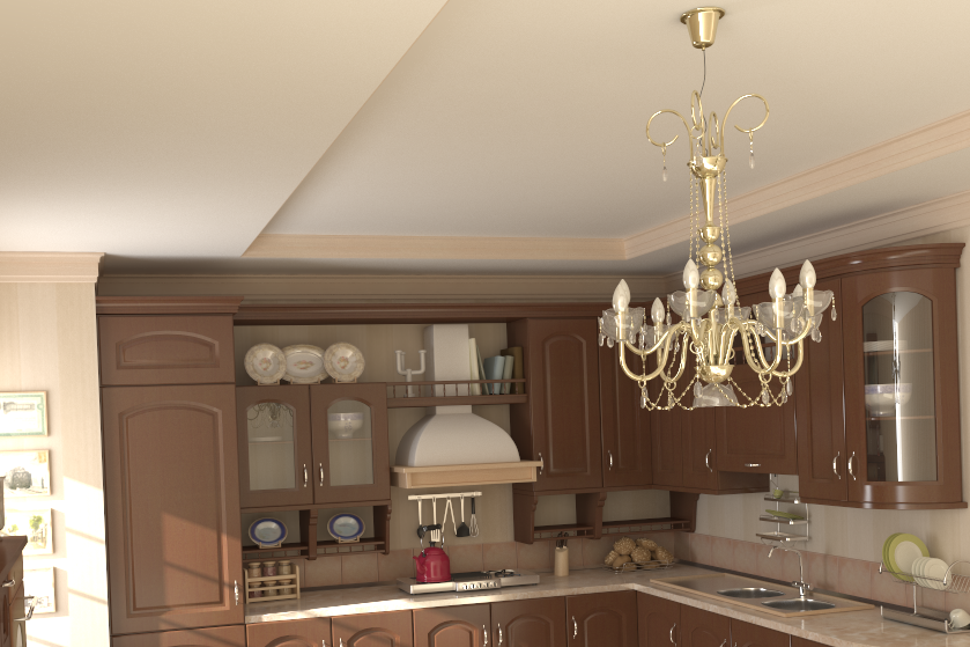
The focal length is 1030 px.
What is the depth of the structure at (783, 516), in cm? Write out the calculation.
Endpoints: (773, 474), (773, 549)
Real span: about 36.1 cm
Span in the image = 549 - 474 = 75 px
Depth = focal length * real span / span in the image = 1030 * 36.1 / 75 = 495.8 cm
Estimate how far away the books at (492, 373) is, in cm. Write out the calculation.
Endpoints: (494, 356), (494, 394)
Real span: about 20.6 cm
Span in the image = 394 - 356 = 38 px
Depth = focal length * real span / span in the image = 1030 * 20.6 / 38 = 558.4 cm
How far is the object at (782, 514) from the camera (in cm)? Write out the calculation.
Endpoints: (765, 511), (805, 518)
Real span: about 19.1 cm
Span in the image = sqrt((805 - 765)^2 + (518 - 511)^2) = 41 px
Depth = focal length * real span / span in the image = 1030 * 19.1 / 41 = 479.8 cm
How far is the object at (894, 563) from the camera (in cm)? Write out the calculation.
Endpoints: (897, 532), (899, 580)
Real span: about 19.0 cm
Span in the image = sqrt((899 - 897)^2 + (580 - 532)^2) = 48 px
Depth = focal length * real span / span in the image = 1030 * 19.0 / 48 = 407.7 cm
